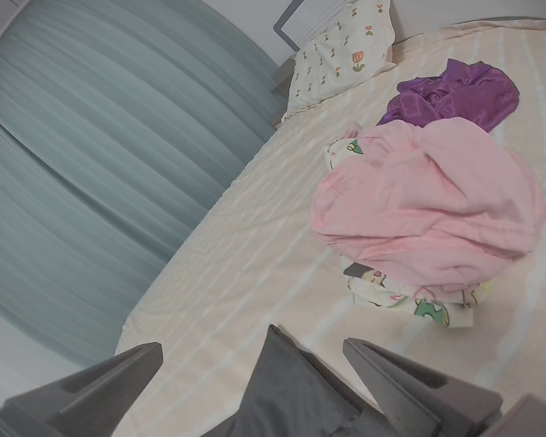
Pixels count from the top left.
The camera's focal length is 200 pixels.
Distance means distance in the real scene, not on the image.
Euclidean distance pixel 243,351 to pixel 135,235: 132.5 cm
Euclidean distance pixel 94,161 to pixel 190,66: 89.9 cm
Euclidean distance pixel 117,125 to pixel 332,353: 153.8 cm
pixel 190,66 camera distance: 110.6 cm
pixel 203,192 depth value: 132.7 cm
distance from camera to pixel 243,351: 24.8 cm
